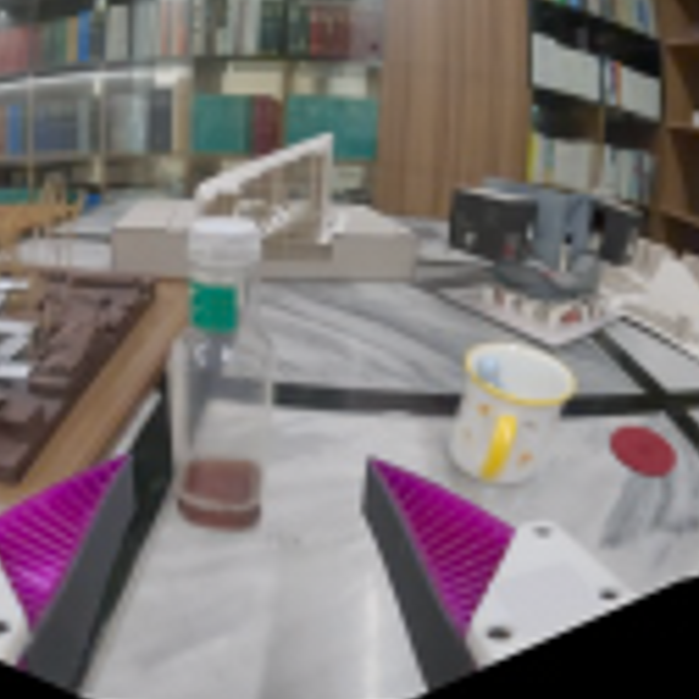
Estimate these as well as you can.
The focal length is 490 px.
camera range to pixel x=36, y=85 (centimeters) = 187.7
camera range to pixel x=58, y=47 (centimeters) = 180.4
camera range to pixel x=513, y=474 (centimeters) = 38.2
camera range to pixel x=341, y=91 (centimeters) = 204.2
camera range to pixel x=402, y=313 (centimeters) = 73.6
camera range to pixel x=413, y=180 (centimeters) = 218.7
